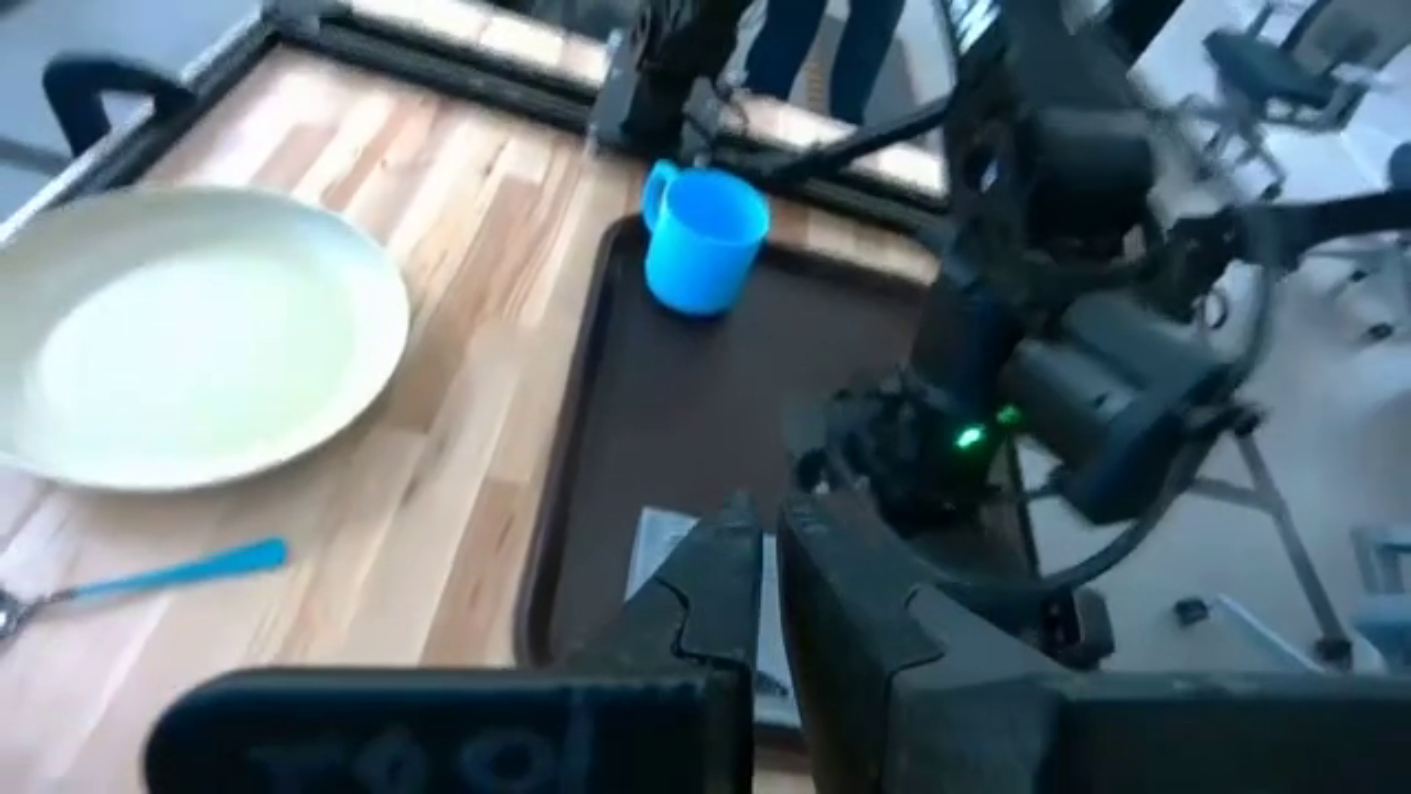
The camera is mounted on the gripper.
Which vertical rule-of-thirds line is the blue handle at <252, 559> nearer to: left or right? left
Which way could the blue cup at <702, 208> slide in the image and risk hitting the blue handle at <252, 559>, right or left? left
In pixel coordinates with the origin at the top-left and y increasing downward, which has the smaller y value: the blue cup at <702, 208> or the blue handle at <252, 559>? the blue cup
